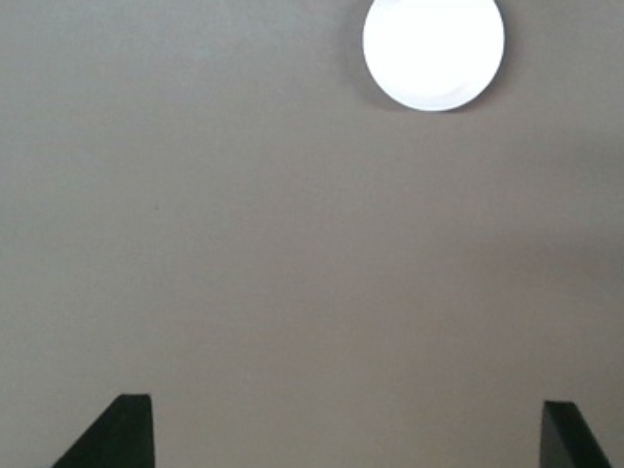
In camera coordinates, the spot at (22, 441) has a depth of 76.5 cm.
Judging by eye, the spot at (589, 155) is 58.5 cm from the camera.
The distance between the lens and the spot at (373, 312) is 65.9 cm.
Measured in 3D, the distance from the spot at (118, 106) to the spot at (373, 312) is 31.8 cm.
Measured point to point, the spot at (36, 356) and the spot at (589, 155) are 59.8 cm apart.
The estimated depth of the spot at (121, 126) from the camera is 65.6 cm.
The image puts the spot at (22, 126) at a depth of 67.3 cm.
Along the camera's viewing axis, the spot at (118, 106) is 65.1 cm out.
